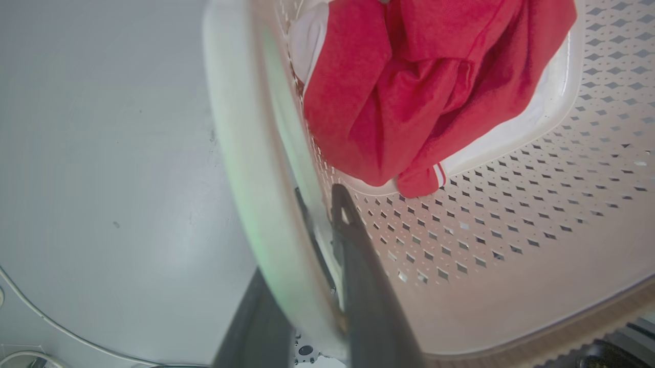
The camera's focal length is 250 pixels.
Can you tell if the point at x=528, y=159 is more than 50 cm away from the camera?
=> no
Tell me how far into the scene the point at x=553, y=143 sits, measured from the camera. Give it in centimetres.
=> 23.2
